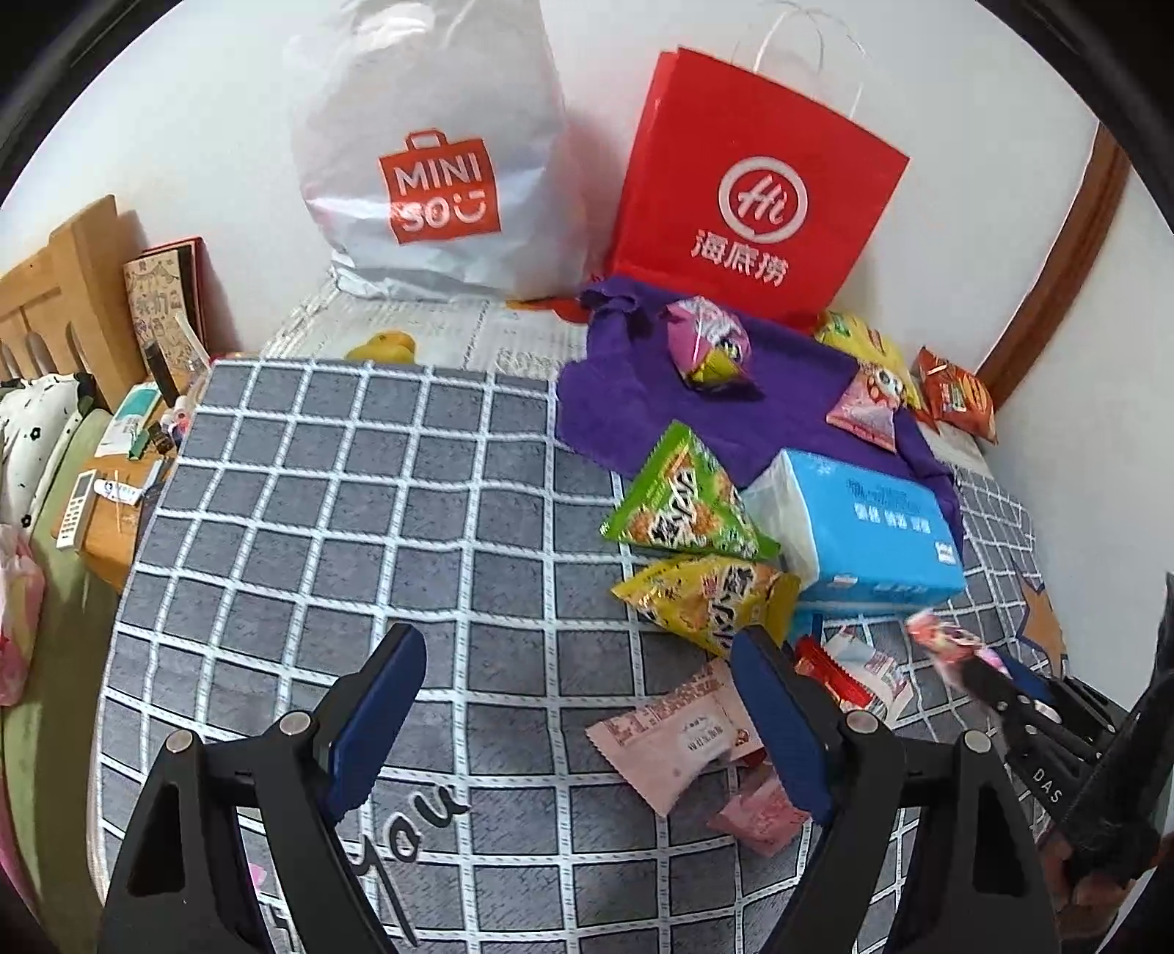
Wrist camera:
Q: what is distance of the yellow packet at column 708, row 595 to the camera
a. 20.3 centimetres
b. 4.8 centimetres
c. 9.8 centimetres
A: a
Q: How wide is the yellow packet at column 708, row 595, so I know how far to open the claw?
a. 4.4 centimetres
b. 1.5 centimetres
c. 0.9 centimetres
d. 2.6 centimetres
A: a
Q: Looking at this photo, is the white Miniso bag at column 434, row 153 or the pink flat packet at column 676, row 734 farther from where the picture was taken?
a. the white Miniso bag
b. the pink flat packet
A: a
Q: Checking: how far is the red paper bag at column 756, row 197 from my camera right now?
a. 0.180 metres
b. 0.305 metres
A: b
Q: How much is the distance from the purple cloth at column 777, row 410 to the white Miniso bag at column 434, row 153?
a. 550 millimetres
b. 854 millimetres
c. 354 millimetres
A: c
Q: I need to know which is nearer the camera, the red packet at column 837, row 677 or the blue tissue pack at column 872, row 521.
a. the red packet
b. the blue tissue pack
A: a
